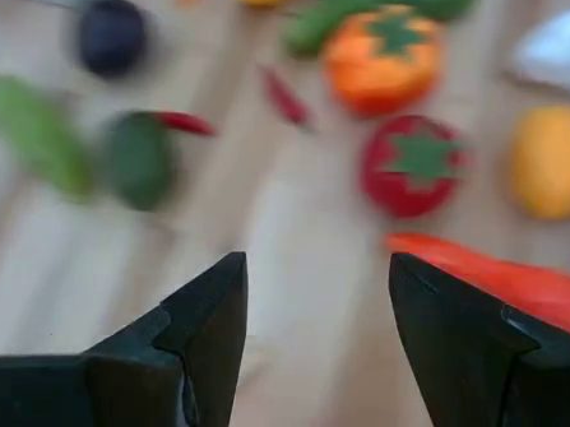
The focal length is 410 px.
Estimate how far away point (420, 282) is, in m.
0.09
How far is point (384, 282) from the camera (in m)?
0.28
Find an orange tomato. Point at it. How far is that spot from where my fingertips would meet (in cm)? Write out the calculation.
Where the fingertips would meet: pixel (319, 274), depth ≈ 11.0 cm
Orange tomato: pixel (383, 49), depth ≈ 27.3 cm
Forward = object depth − fingertip depth = 27.3 − 11.0 = 16.3 cm
Right of the fingertips ≈ 5.8 cm
Down from the fingertips ≈ -12.0 cm
Distance = √(forward² + right² + down²) = √(16.3² + 5.8² + (-12.0)²) = 21.1 cm
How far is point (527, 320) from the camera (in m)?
0.07
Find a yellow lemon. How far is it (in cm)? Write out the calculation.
Pixel: (561, 151)
Edges: (560, 105), (560, 218)
Size in the image = 218 − 105 = 113 px
Actual size ≈ 7.4 cm
Depth = focal length × actual size ÷ size in the image = 410 × 7.4 ÷ 113 = 26.8 cm
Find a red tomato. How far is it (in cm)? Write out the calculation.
Pixel: (413, 158)
Edges: (388, 212), (433, 122)
Size in the image = √((433 − 388)² + (212 − 122)²) = 101 px
Actual size ≈ 6.2 cm
Depth = focal length × actual size ÷ size in the image = 410 × 6.2 ÷ 101 = 25.2 cm
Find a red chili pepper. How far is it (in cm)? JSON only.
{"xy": [292, 108], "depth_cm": 32.2}
